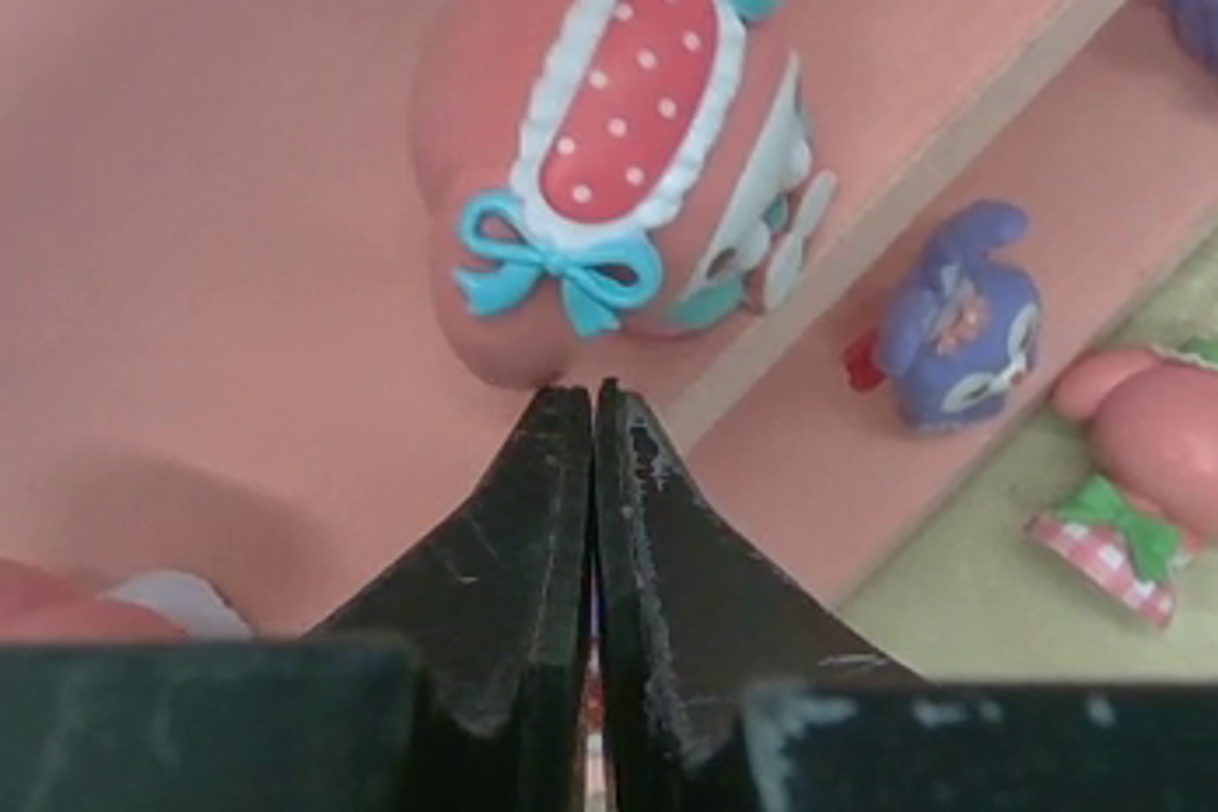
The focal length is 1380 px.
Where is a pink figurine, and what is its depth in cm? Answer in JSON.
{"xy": [1202, 467], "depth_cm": 29.3}
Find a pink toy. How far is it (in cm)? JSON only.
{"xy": [621, 176], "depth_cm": 12.6}
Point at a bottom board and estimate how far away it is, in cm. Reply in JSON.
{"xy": [1125, 162], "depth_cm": 32.1}
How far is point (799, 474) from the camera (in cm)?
33.2
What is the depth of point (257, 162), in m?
0.210
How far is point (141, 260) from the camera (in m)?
0.215
